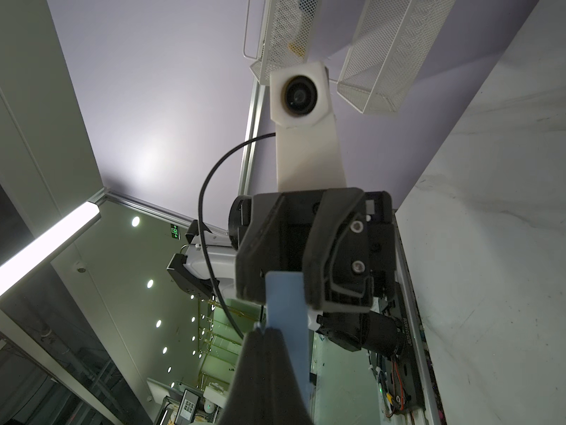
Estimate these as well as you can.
- How far is the spot at pixel (400,118) from where the picture was taken (inches)? Round it.
- The depth is 20 inches.
- What distance separates the spot at pixel (142,154) from the camera (inches)? Round it.
- Approximately 29 inches.
- Range to the spot at pixel (484,131) (inches)? Round it.
- 16 inches.
